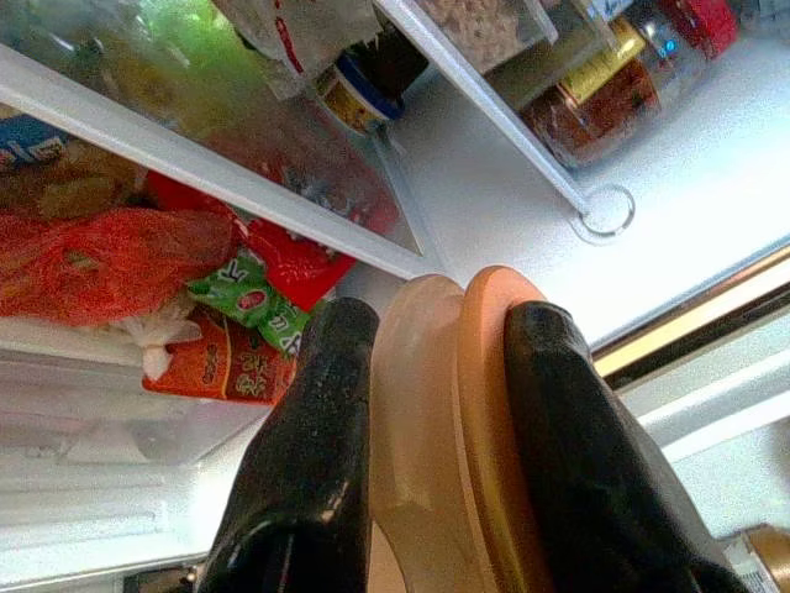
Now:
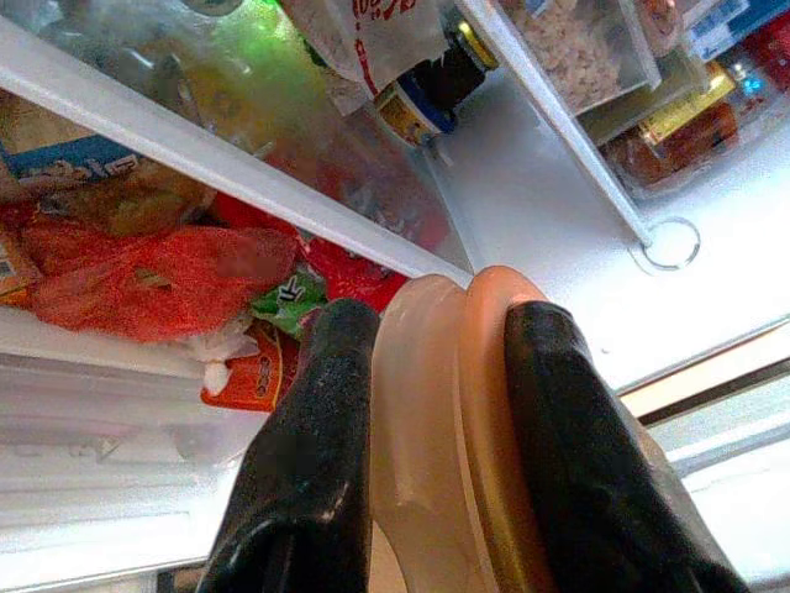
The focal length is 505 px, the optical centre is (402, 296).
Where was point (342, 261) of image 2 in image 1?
[283, 243]
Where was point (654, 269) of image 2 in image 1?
[593, 237]
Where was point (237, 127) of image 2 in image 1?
[172, 112]
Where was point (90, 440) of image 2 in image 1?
[48, 440]
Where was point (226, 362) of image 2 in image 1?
[166, 347]
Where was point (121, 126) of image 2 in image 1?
out of view
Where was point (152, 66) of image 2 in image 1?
[73, 49]
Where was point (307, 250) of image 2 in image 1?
[246, 232]
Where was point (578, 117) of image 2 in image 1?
[486, 78]
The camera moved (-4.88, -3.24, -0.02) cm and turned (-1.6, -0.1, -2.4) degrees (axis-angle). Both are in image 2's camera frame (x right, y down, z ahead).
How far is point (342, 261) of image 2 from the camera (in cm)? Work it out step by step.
In image 1: (283, 243)
Lens distortion: small
With the camera's turn undone = (283, 243) rotated by (1.6, 0.1, 2.4) degrees = (286, 224)
Shift in x = 286 - 342 = -56 px
Pixels from centre = 286 - 402 = -116 px
Depth = (focal length · move right - pixels from centre · move ahead) / shift = (505 · (-4.88) - (-116) · (-0.02)) / (-56) = (-2464.4 - 2.32) / (-56) = -2466.72 / (-56) = 44.0 cm
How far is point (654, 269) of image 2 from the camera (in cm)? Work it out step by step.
In image 1: (593, 237)
Lens distortion: small
With the camera's turn undone = (593, 237) rotated by (1.6, 0.1, 2.4) degrees = (597, 231)
Shift in x = 597 - 654 = -57 px
Pixels from centre = 597 - 402 = 195 px
Depth = (focal length · move right - pixels from centre · move ahead) / shift = (505 · (-4.88) - 195 · (-0.02)) / (-57) = (-2464.4 - (-3.9)) / (-57) = -2460.5 / (-57) = 43.2 cm
